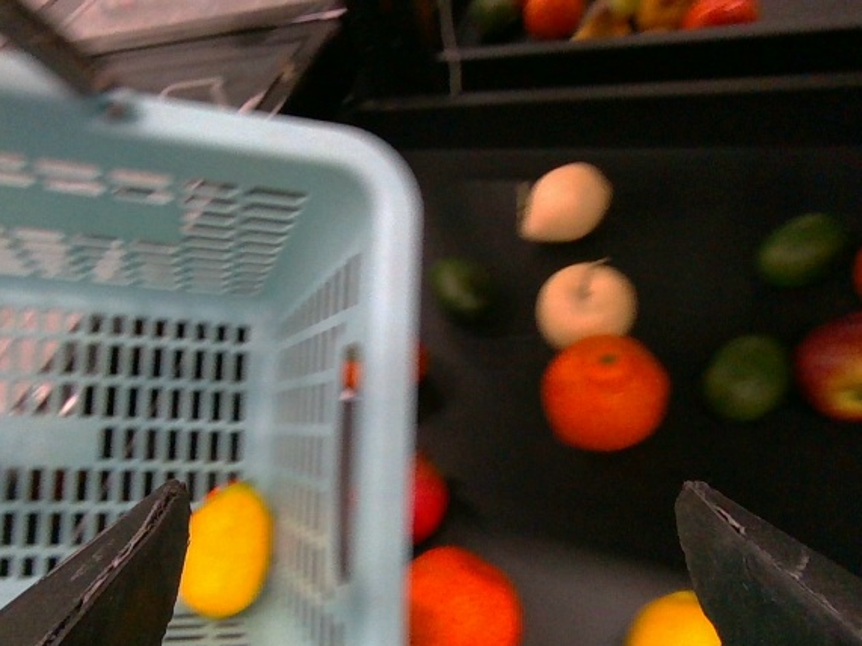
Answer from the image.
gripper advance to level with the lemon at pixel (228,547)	0.193 m
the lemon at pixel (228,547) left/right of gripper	left
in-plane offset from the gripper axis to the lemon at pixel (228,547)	left by 0.103 m and down by 0.214 m
